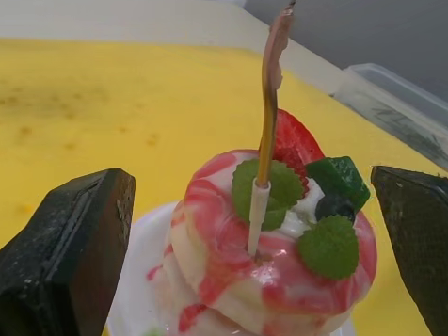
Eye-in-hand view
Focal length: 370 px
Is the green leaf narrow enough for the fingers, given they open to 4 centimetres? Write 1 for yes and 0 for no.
1
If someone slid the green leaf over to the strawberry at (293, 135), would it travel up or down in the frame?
up
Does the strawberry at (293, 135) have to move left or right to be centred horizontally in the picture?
left
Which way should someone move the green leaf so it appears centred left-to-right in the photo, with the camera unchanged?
left
